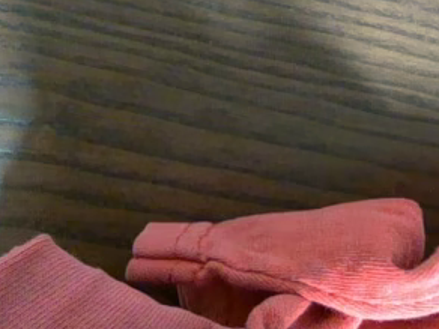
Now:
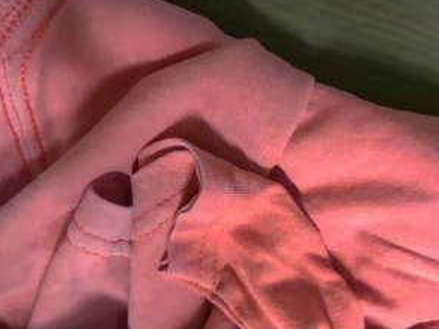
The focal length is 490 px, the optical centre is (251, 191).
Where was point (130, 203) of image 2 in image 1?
out of view
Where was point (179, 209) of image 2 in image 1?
out of view
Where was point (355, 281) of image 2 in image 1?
out of view
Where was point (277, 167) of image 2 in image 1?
out of view
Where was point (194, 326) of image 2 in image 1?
out of view
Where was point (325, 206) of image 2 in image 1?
out of view
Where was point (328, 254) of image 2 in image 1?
out of view
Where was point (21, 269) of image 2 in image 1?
out of view
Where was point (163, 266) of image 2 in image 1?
out of view
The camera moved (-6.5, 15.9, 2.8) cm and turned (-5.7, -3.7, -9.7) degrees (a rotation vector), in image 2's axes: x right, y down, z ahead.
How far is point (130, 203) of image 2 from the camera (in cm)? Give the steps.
In image 1: out of view, so can't triangulate
Depth ≈ 15.6 cm
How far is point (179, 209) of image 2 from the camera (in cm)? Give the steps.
In image 1: out of view, so can't triangulate
Depth ≈ 15.4 cm
